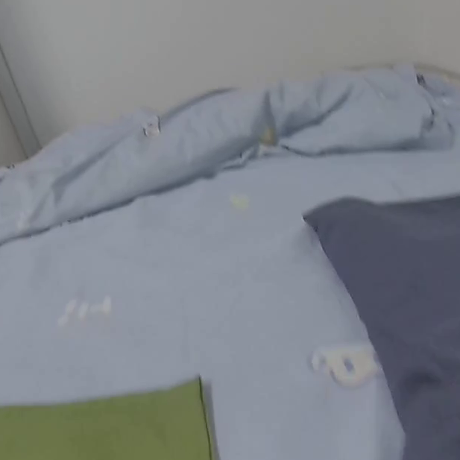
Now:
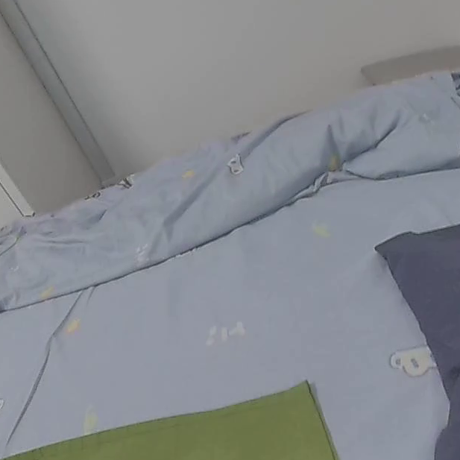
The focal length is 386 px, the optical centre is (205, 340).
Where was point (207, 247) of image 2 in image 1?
[101, 215]
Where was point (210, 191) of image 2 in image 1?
[116, 153]
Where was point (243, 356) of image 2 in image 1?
[101, 341]
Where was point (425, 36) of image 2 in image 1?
[387, 50]
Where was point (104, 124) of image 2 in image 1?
[39, 101]
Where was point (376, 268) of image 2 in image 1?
[302, 240]
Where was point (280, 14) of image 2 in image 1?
[240, 6]
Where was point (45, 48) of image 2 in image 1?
out of view
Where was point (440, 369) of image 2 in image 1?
[390, 376]
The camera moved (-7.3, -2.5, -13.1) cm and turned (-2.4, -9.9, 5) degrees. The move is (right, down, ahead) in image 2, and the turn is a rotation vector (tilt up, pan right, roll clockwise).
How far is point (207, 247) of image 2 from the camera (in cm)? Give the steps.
Match in image 1: (101, 215)
Lens distortion: too large to triangulate
Depth by eye ≈ 64.9 cm
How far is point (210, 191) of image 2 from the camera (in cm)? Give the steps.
Match in image 1: (116, 153)
Lens distortion: too large to triangulate
Depth by eye ≈ 66.8 cm
